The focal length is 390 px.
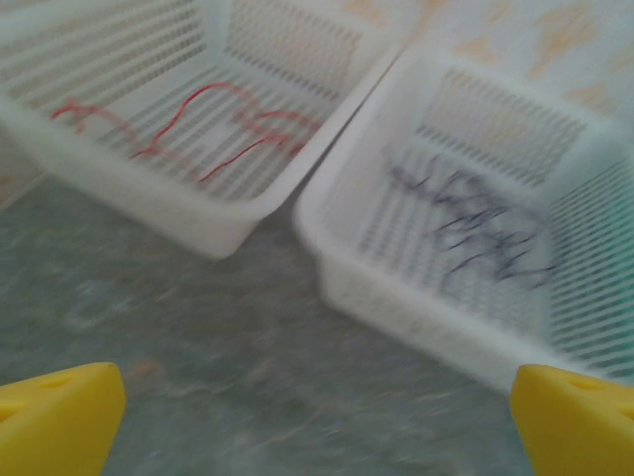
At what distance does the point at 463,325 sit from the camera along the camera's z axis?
8.26 inches

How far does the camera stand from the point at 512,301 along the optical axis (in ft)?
1.181

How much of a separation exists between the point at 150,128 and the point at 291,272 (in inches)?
8.53

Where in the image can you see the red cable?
(238,157)

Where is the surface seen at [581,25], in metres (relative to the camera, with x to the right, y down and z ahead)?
(0.281, -0.223, 0.404)

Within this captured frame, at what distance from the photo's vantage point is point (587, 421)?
70 mm

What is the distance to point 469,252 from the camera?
388mm

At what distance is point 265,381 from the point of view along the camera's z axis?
10.75 inches

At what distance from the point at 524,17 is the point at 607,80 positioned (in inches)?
4.69

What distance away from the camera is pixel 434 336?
0.890 feet

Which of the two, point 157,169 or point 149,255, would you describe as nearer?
point 149,255

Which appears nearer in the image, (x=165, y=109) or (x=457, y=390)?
(x=457, y=390)

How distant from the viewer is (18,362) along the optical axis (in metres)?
0.246

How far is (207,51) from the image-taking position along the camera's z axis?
19.64 inches

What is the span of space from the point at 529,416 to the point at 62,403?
0.325 feet

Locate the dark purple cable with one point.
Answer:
(485,233)

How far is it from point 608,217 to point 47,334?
0.476 meters

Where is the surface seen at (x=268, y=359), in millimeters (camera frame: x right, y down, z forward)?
(-31, 88, 283)

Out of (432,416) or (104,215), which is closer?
(432,416)
